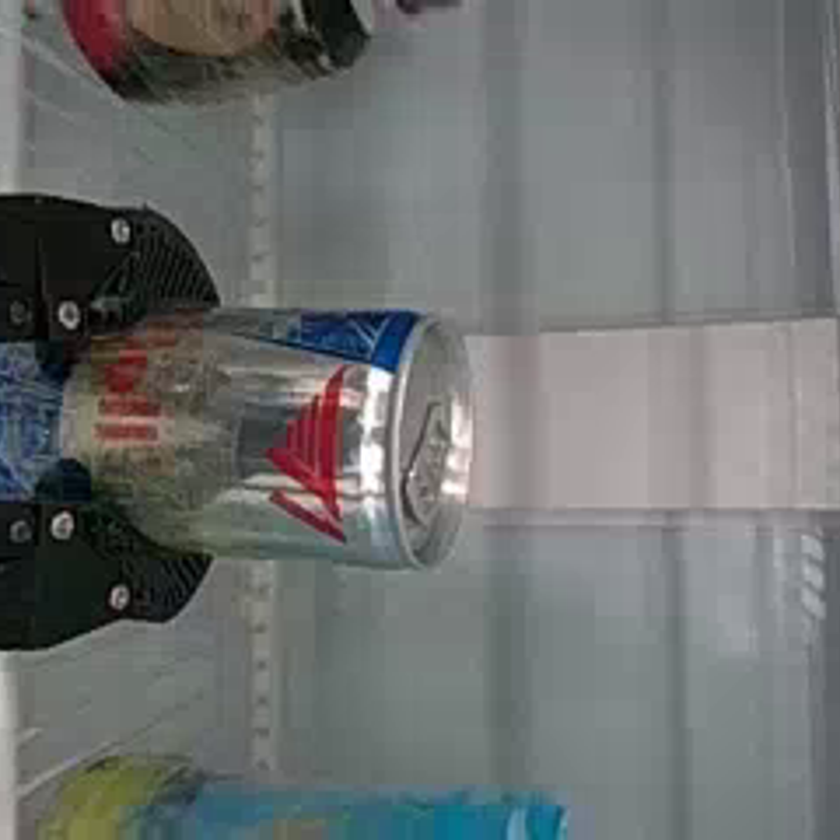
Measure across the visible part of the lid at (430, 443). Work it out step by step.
Real size ~ 4.8 cm
Edge pixels: (430, 320), (430, 565)
Size in pixels = 565 - 320 = 245 px
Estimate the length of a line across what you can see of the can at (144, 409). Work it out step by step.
Real size ~ 4.3 cm
Edge pixels: (142, 529), (147, 316)
Size in pixels = sqrt((147 - 142)**2 + (529 - 316)**2) = 213 px
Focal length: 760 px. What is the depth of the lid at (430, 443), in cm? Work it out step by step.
Distance = focal length * real size / size in pixels = 760 * 4.8 / 245 = 14.9 cm
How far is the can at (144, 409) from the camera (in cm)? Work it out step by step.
Distance = focal length * real size / size in pixels = 760 * 4.3 / 213 = 15.3 cm
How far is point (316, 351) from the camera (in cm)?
14.5
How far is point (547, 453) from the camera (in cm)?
35.9
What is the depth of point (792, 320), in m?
0.331
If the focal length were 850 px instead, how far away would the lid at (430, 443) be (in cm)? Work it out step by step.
Distance = focal length * real size / size in pixels = 850 * 4.8 / 245 = 16.7 cm
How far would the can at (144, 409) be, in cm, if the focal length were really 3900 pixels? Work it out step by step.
Distance = focal length * real size / size in pixels = 3900 * 4.3 / 213 = 78.7 cm
